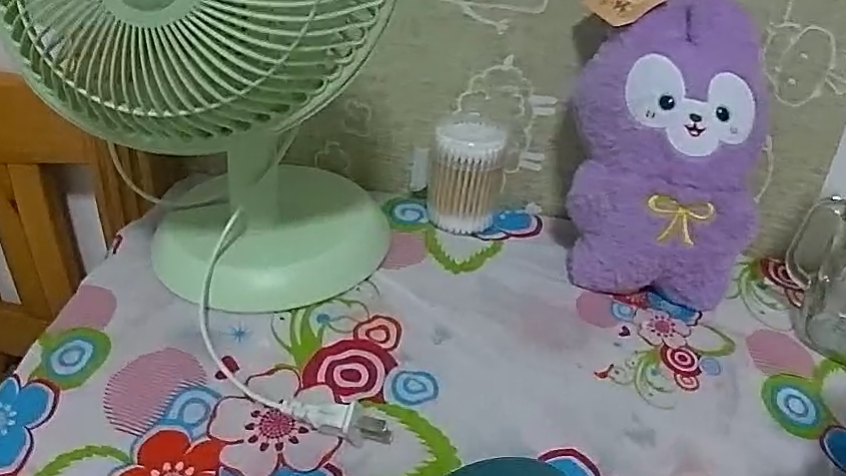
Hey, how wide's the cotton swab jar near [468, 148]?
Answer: 5.3 centimeters
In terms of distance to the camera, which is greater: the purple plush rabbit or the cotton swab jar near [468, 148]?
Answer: the cotton swab jar
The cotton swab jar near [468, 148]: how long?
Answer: 8.8 centimeters
